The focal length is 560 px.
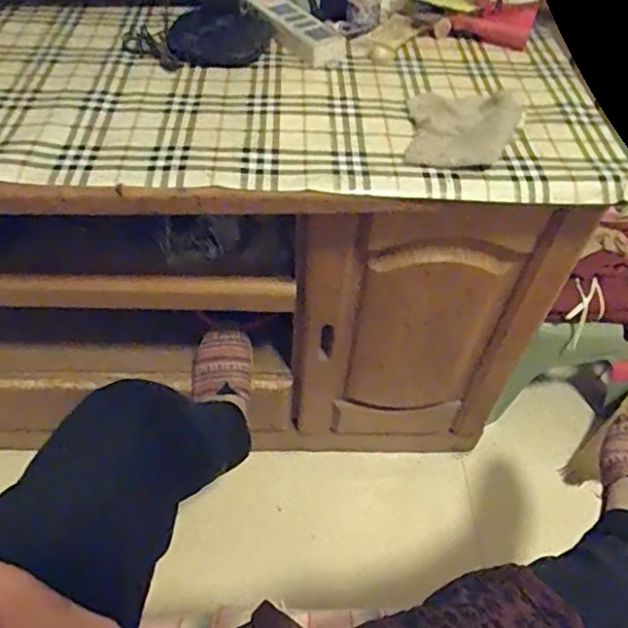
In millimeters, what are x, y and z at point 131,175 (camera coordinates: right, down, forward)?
(-188, -143, 582)

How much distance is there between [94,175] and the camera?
1.907 ft

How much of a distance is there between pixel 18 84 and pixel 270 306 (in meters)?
0.419

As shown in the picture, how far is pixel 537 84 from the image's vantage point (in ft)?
2.472

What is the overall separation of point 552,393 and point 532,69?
73.8 centimetres

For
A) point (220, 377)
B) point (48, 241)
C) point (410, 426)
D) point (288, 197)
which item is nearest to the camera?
point (288, 197)

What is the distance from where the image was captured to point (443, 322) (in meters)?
0.839

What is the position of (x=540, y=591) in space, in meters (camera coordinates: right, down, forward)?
(0.177, 0.217, 0.441)

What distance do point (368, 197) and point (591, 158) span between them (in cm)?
27.0

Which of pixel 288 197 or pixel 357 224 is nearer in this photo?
pixel 288 197

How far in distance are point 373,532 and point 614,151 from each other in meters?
0.764

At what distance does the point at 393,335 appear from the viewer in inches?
34.00

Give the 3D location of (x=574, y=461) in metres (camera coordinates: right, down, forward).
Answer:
(0.532, 0.301, 1.153)

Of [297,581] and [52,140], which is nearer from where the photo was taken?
[52,140]

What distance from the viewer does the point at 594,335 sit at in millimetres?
1026

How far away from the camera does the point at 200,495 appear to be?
102.5 cm

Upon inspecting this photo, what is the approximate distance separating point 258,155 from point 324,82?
0.182 meters

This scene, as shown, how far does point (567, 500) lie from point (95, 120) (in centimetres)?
104.8

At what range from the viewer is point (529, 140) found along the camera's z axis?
0.664 meters

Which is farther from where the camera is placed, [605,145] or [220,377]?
[220,377]

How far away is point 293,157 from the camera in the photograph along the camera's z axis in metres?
0.619

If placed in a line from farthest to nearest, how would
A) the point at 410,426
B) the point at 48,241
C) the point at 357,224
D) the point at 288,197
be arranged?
the point at 410,426, the point at 48,241, the point at 357,224, the point at 288,197

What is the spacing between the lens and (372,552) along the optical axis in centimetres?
104.2
